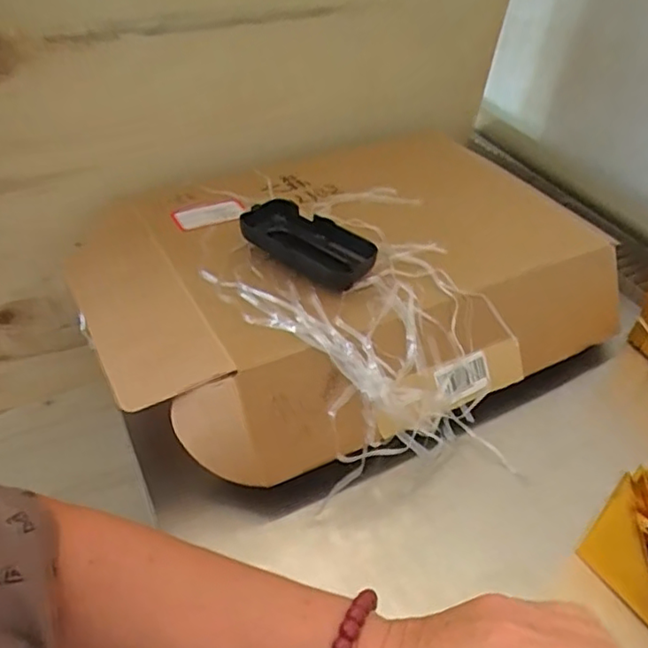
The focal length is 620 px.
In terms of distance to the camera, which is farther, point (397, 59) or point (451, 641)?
point (397, 59)

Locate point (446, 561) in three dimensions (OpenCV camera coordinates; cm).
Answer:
(8.2, 15.9, 41.7)

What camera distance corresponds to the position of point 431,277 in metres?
0.480

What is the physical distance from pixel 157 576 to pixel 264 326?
6.51 inches

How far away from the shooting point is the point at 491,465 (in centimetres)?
47.8

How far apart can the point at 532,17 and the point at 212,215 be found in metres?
0.476

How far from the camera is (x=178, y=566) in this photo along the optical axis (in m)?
0.343

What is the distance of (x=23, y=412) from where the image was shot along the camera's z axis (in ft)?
2.351

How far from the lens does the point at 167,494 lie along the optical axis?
44.5 centimetres

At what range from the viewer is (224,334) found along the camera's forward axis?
42.5 centimetres

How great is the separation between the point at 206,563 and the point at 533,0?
2.324 ft

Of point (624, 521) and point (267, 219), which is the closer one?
point (624, 521)

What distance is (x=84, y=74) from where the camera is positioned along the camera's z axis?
51.1 centimetres

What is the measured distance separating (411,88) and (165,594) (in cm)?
63.2

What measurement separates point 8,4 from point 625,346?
1.915 feet

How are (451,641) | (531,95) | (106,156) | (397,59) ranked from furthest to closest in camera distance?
(531,95) → (397,59) → (106,156) → (451,641)

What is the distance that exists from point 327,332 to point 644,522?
22.8cm

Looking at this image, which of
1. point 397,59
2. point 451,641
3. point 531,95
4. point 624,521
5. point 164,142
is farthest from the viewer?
point 531,95

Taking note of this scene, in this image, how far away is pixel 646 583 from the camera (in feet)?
1.243

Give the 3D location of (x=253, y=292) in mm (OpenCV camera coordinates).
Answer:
(-48, -22, 428)

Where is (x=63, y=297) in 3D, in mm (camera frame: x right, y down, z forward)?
(-269, -27, 643)

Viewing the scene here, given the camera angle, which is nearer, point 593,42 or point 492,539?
point 492,539

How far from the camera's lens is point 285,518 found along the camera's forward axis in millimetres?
445
